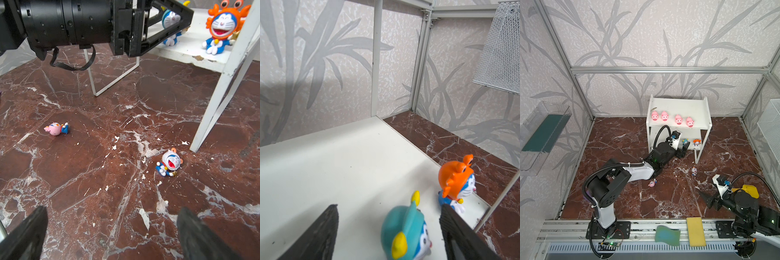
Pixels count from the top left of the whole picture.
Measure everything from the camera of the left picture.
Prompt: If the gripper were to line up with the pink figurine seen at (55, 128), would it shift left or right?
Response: left

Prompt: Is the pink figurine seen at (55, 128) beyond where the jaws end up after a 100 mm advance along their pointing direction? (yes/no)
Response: Yes

